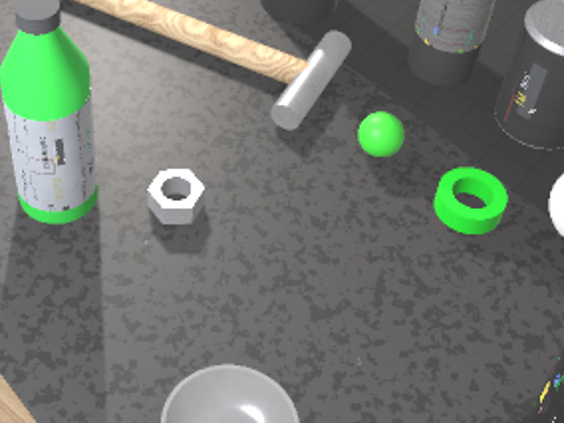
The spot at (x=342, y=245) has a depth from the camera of 78.6 cm.
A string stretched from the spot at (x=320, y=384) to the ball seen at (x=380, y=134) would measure 21.8 cm.
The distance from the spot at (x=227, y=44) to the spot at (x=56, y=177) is 23.1 cm.
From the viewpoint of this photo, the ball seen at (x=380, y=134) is 82.0 cm away.
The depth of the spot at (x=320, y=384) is 70.9 cm.
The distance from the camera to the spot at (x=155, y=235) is 77.6 cm.
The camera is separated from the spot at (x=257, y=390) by 68.3 cm.
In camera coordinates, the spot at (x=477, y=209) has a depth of 79.6 cm.
